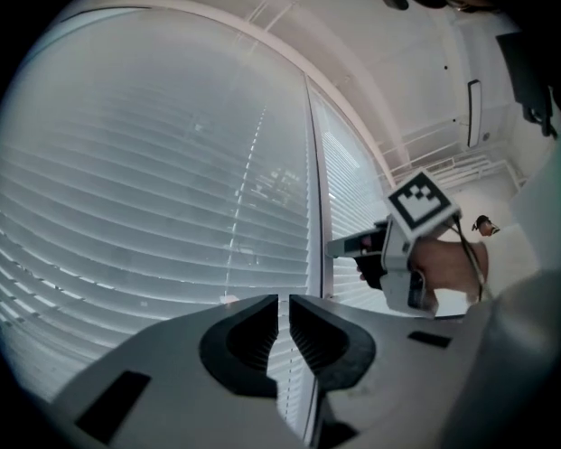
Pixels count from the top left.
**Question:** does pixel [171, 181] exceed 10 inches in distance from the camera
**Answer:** no

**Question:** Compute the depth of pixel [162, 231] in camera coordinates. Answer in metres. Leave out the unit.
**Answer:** 0.124

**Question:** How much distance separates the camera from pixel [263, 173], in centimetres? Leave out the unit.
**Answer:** 22.7

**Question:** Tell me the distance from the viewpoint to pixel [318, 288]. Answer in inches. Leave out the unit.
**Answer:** 9.0

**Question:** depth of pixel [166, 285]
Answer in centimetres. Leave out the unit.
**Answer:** 11.4

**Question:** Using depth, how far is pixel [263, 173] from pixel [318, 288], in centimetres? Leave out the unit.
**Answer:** 22.8

